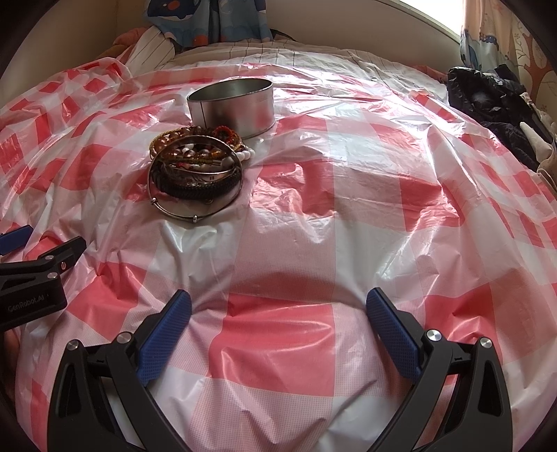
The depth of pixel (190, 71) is 0.348m.
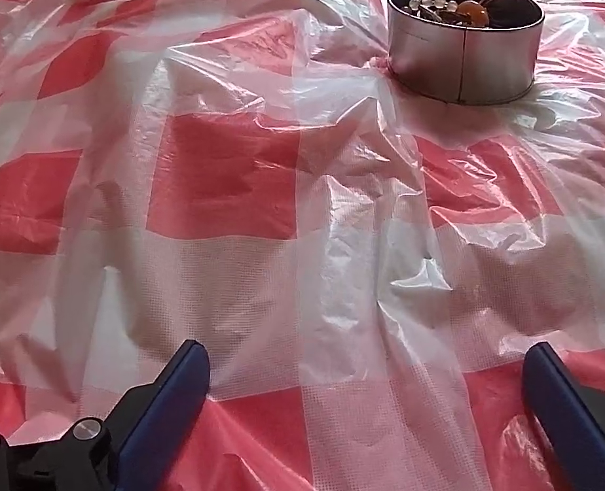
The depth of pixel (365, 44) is 0.238m.
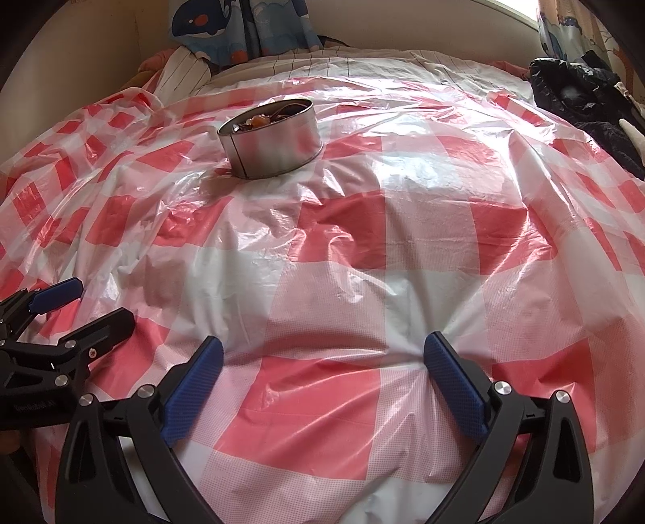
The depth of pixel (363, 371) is 0.097m.
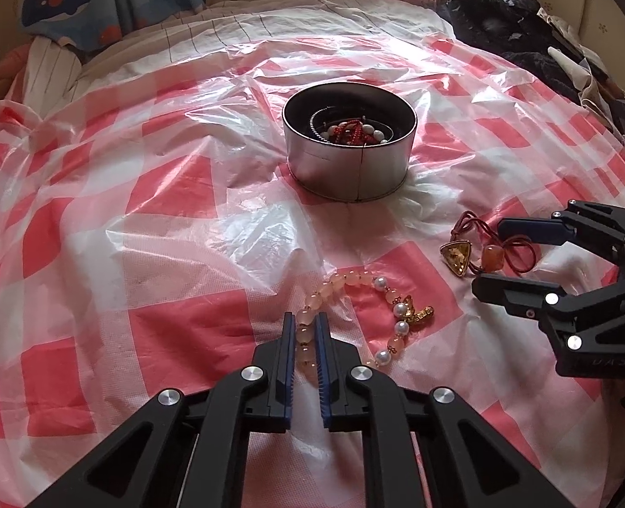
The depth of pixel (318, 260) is 0.143m.
